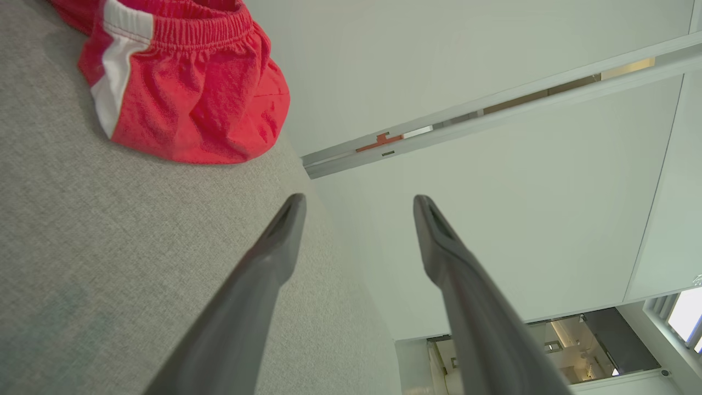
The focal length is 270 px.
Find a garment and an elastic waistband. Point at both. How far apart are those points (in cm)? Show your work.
Garment: pixel (184, 75), depth ≈ 16.2 cm
Elastic waistband: pixel (181, 25), depth ≈ 14.6 cm
Offset across the image ≈ 2.4 cm
Depth offset = 16.2 − 14.6 = 1.6 cm
Distance = √(offset across the image² + depth offset²) = √(2.4² + 1.6²) = 2.9 cm
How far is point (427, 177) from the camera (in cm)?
77.4
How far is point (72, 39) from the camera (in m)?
0.151
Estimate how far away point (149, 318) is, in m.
0.155
